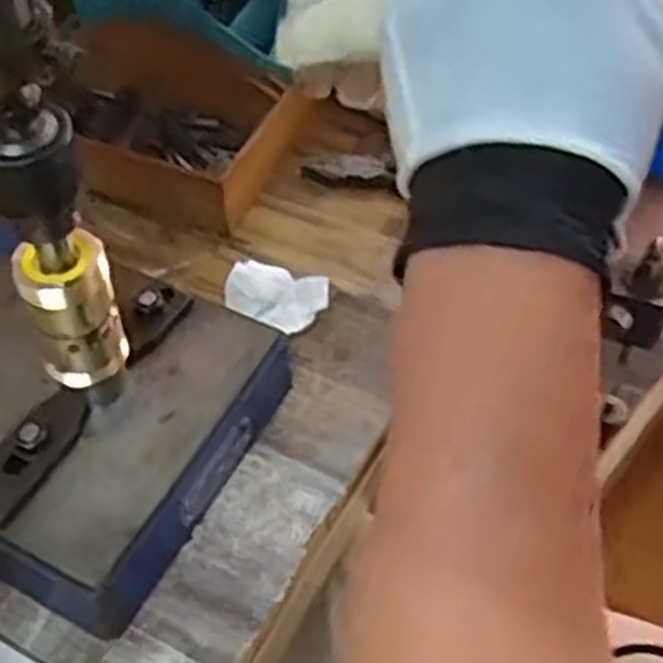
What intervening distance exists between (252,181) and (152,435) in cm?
21.2

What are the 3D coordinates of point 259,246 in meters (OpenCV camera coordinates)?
(-0.048, -0.056, 0.640)

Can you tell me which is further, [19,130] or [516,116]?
[19,130]

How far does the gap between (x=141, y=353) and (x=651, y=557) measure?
2.320 feet

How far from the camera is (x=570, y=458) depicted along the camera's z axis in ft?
0.887

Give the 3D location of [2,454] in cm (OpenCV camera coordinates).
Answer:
(-15.9, 5.9, 46.4)

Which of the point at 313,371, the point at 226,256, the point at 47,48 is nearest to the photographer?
the point at 47,48

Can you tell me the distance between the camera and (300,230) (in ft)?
2.139

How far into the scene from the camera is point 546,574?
0.849 ft

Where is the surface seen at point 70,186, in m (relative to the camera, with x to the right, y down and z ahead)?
(-0.109, -0.061, 0.401)

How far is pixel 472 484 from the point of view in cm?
26.0

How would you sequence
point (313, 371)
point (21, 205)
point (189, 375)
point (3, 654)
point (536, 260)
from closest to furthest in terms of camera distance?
point (536, 260) < point (21, 205) < point (3, 654) < point (189, 375) < point (313, 371)

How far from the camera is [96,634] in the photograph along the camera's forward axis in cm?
46.8

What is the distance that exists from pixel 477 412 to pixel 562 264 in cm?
5.5

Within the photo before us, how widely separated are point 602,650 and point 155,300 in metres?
0.325

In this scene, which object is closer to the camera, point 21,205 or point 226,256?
point 21,205

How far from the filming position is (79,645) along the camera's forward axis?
466 millimetres

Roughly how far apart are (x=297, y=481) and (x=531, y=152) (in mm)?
278

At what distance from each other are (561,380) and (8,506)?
28.7 centimetres

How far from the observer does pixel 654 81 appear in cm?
30.6

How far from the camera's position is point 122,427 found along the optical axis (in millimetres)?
487

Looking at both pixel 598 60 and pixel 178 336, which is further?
pixel 178 336

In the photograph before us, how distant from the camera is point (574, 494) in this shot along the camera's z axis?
10.62 inches
